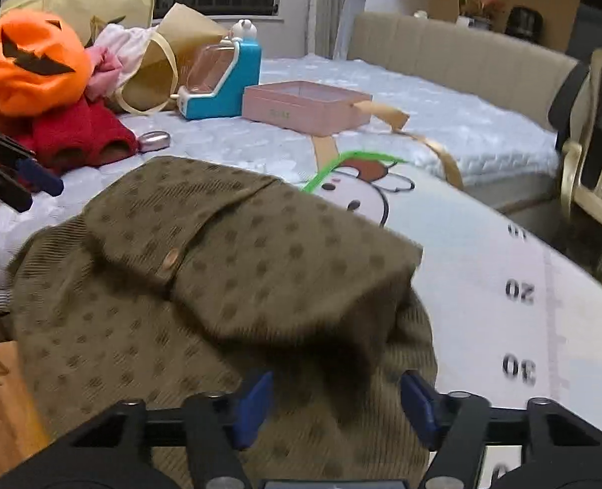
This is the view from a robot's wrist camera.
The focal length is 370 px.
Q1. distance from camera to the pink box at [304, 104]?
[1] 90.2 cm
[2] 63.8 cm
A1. 2

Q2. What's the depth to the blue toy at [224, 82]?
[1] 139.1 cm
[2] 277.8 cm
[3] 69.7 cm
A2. 3

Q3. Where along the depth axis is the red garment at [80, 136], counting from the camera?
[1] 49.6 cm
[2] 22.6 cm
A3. 1

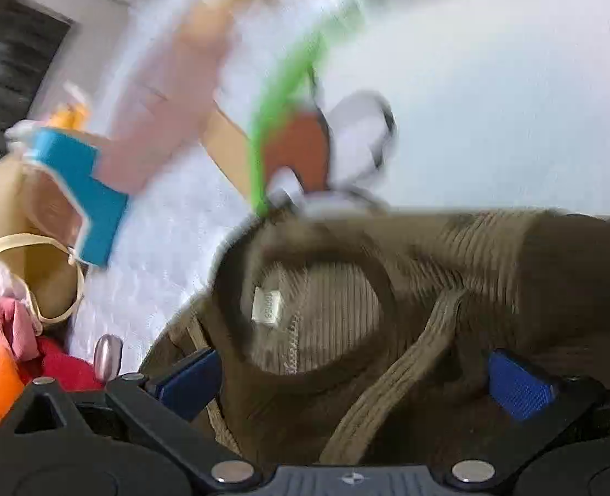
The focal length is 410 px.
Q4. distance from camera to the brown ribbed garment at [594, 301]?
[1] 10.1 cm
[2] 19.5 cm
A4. 1

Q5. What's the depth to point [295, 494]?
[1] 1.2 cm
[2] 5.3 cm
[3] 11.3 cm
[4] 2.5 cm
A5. 2

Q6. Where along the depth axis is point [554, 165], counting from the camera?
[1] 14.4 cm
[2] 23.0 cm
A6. 1

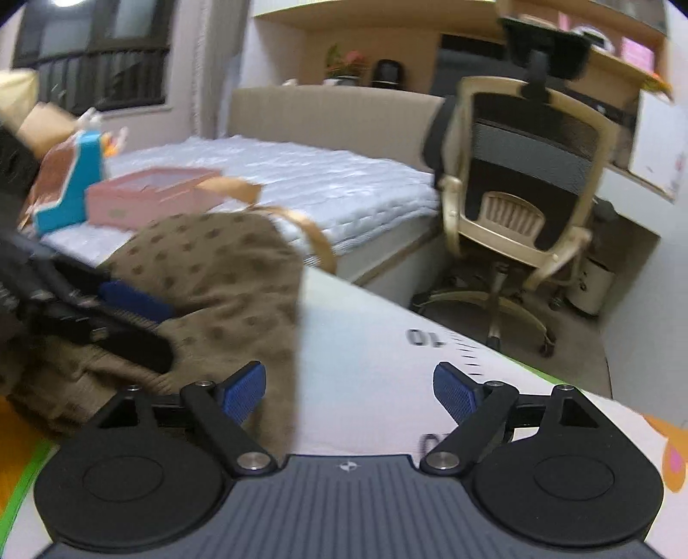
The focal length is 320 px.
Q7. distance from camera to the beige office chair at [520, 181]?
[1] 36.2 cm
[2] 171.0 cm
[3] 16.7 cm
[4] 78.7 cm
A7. 4

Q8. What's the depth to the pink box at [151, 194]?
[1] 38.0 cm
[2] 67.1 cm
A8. 1

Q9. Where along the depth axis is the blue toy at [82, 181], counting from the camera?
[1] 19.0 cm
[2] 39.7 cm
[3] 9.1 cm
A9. 2

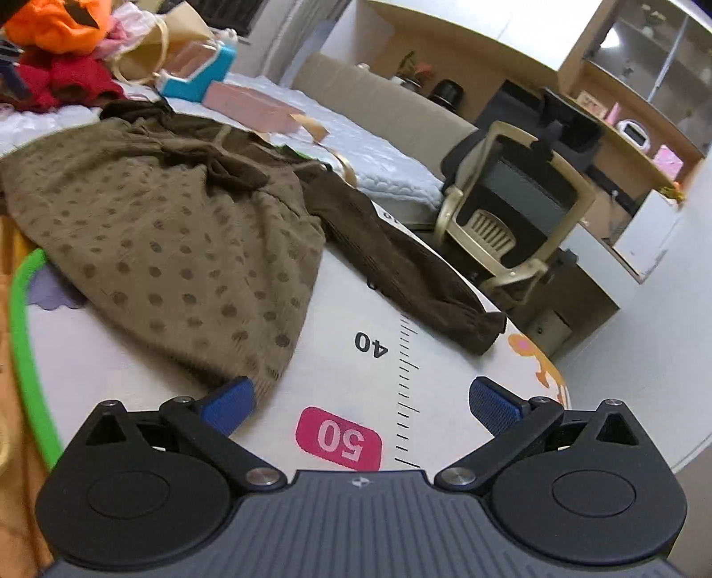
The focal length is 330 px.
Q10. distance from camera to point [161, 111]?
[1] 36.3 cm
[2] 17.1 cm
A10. 1

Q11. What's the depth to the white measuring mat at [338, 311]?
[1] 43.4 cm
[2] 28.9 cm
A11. 2

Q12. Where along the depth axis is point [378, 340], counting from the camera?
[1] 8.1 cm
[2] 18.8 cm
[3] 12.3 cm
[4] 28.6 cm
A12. 4

